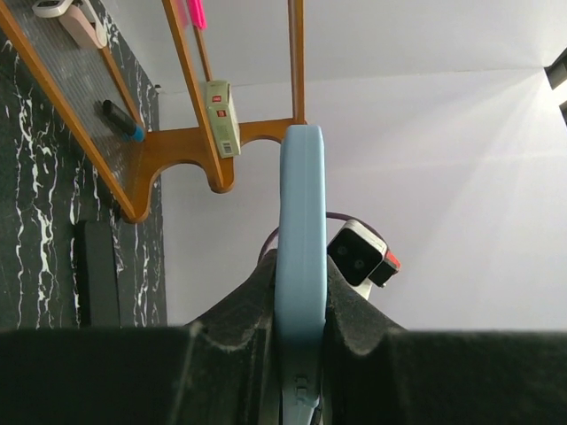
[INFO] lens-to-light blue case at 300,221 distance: 10.4 cm
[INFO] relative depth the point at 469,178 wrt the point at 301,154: 75.1 cm
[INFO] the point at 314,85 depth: 92.9 cm
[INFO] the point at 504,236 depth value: 83.6 cm
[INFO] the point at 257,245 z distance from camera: 84.2 cm
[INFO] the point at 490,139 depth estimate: 89.1 cm
